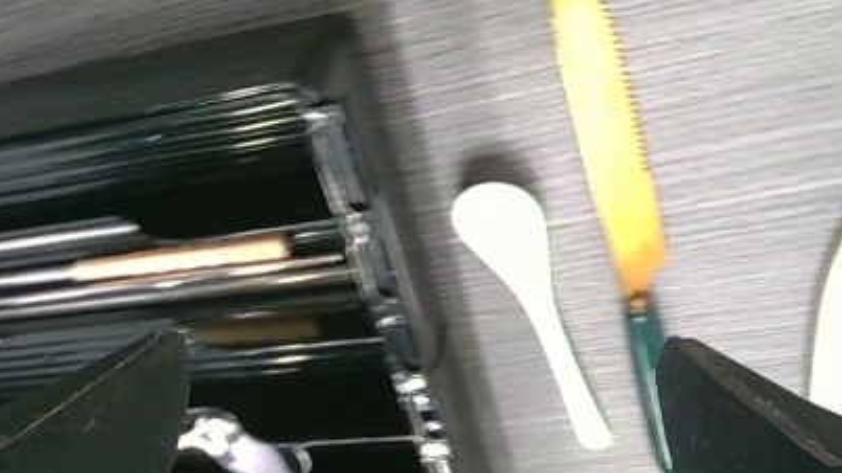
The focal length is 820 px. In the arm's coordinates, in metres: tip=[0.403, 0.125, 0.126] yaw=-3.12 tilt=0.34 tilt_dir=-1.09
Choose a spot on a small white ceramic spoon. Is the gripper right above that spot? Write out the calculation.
Small white ceramic spoon: at (497, 218)
Going straight down, the gripper lands at: (482, 114)
Error right in the image ≈ 0.006 m
Error up in the image ≈ -0.029 m
Image right, in the arm's axes = (cos(yaw), sin(yaw)) = (cos(-3.12), sin(-3.12)) = (-1.000, -0.022)
Image up, in the arm's axes = (-sin(yaw), cos(yaw)) = (0.022, -1.000)
Move = error right · image right + error up · image up = 0.006 · (-1.000, -0.022) + (-0.029) · (0.022, -1.000) = (-0.007, 0.029) m
Target = tip + move = (0.403, 0.125) + (-0.007, 0.029) = (0.396, 0.154) m
Length of the move = √((-0.007)² + 0.029²) = 0.030 m
Lined up (within 0.02 m)? 0.030 ≥ 0.02, so no
